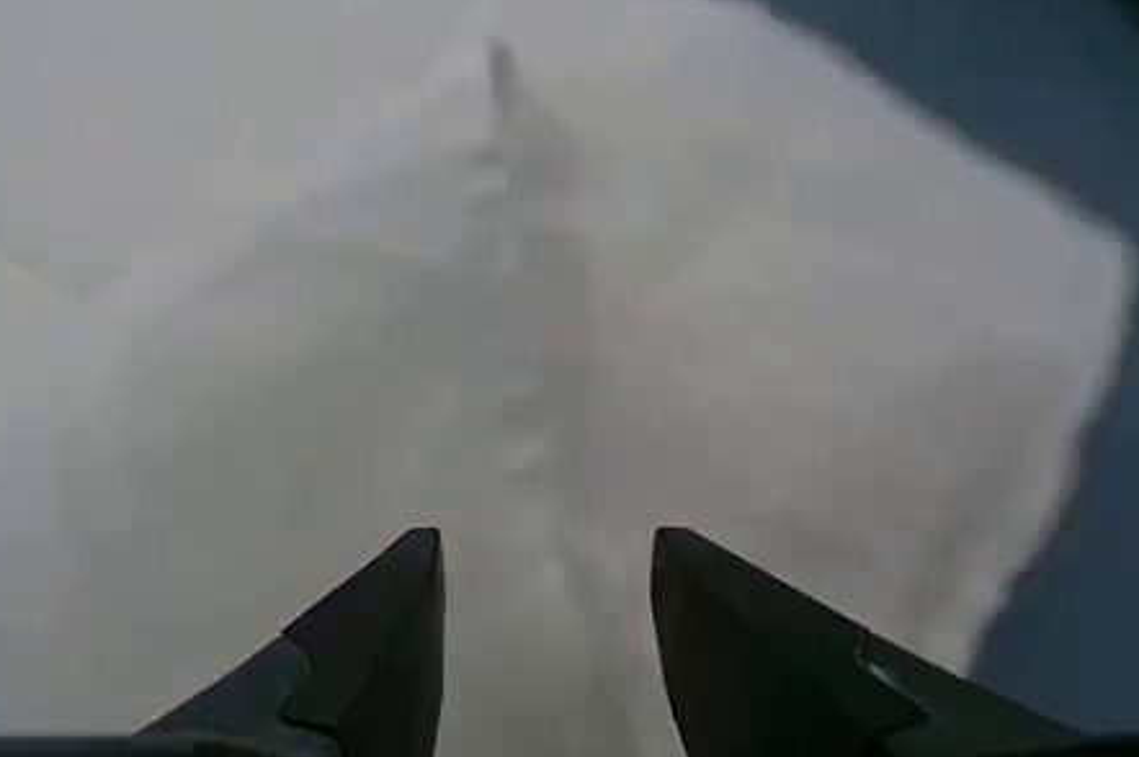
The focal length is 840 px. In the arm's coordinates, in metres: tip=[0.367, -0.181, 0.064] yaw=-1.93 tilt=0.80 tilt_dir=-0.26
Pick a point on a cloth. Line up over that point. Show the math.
Cloth: pixel (524, 341)
Spot straight below the gripper: (553, 644)
Offset right in the image ~ -0.003 m
Offset up in the image ~ 0.061 m
Image right, in the arm's axes = (cos(yaw), sin(yaw)) = (cos(-1.93), sin(-1.93)) = (-0.352, -0.936)
Image up, in the arm's axes = (-sin(yaw), cos(yaw)) = (0.936, -0.352)
Move = offset right * image right + offset up * image up = -0.003 * (-0.352, -0.936) + 0.061 * (0.936, -0.352) = (0.058, -0.019) m
Goal = tip + move = (0.367, -0.181) + (0.058, -0.019) = (0.425, -0.200) m
Length of the move = sqrt(0.058**2 + (-0.019)**2) = 0.061 m
Already lined up (within 0.02 m)? 0.061 >= 0.02, so no
